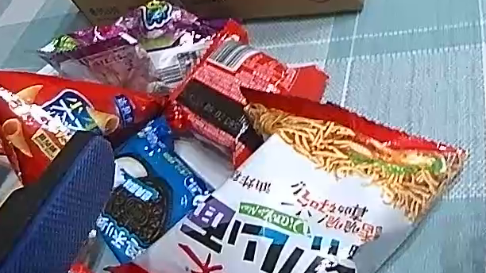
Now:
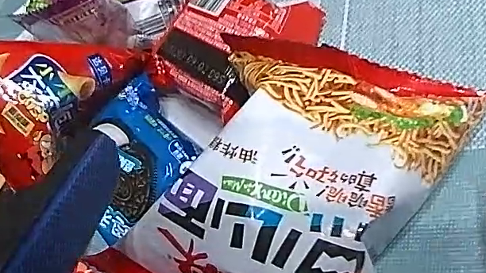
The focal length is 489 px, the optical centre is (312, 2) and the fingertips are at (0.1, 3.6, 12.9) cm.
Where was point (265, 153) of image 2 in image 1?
[277, 185]
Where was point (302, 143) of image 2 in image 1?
[308, 180]
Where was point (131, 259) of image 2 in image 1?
[147, 271]
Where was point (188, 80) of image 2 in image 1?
[205, 125]
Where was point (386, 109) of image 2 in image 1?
[378, 156]
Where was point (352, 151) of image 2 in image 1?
[348, 189]
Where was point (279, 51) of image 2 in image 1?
[289, 105]
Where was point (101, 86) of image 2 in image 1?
[124, 124]
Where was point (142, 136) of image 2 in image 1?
[159, 171]
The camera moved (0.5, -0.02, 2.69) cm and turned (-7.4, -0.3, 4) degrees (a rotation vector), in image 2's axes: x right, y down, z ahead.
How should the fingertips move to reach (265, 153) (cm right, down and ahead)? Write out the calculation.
Same point in image 1: (277, 185)
Lens distortion: too large to triangulate
Depth ~ 11.0 cm
Right of the camera = (x - centre x) * depth / focal length = (265 - 312) * 11.0 / 489 = -1.1 cm
Down from the camera = (y - centre y) * depth / focal length = (153 - 2) * 11.0 / 489 = 3.4 cm
Offset = (right, down, depth) - fingertips = (-1.1, 3.4, 11.0) - (0.1, 3.6, 12.9) = (-1.2, -0.2, -1.9) cm
Would closing now pinch that exact spot? yes
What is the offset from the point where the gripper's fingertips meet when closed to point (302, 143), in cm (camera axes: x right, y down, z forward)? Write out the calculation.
Same point in image 1: (308, 180)
Lens distortion: too large to triangulate
Depth ~ 11.4 cm
Right of the camera = (x - centre x) * depth / focal length = (302 - 312) * 11.4 / 489 = -0.2 cm
Down from the camera = (y - centre y) * depth / focal length = (143 - 2) * 11.4 / 489 = 3.3 cm
Offset = (right, down, depth) - fingertips = (-0.2, 3.3, 11.4) - (0.1, 3.6, 12.9) = (-0.3, -0.3, -1.5) cm
Would closing now pinch that exact spot? yes
